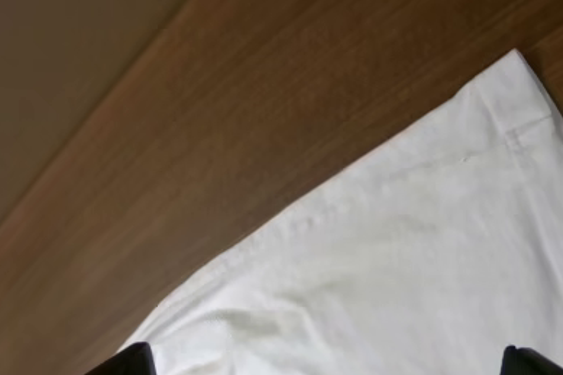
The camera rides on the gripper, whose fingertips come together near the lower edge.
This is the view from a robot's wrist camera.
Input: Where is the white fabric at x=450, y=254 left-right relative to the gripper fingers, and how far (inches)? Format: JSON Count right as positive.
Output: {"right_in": 2.4}
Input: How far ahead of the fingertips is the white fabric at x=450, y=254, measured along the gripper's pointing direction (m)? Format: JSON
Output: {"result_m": 0.148}
